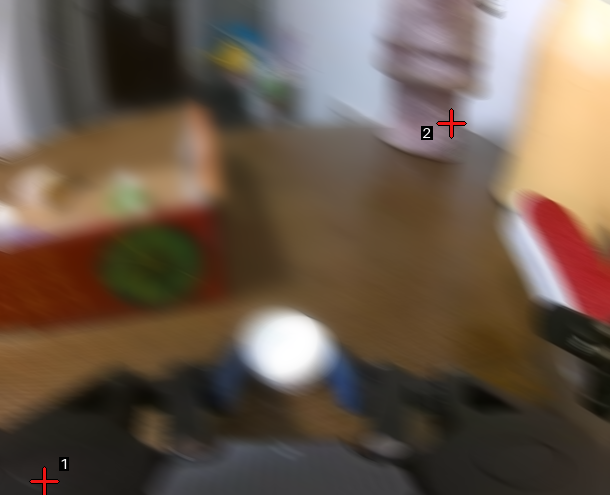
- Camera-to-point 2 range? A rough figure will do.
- about 38 cm
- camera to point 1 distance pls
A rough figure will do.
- about 3 cm
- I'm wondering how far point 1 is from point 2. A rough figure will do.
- about 46 cm
